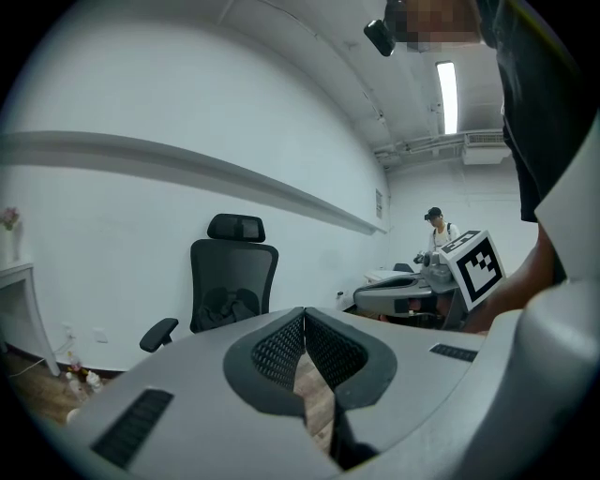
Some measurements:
### Depth comparison between point (262, 288) and point (413, 201): which is farther?
I think point (413, 201).

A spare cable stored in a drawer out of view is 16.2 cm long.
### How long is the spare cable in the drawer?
The spare cable is 16.2 cm long.

### Range to the chair located at (232, 281)?
About 0.7 metres.

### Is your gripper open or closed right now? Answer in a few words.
Closed at the tips

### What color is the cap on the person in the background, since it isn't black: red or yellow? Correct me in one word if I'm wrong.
Black

### Depth check: is point (279, 217) in front of point (328, 288) from the camera's point of view? Write 1 for yes and 0 for no.
1

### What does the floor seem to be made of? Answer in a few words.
Wood or wood-look planks

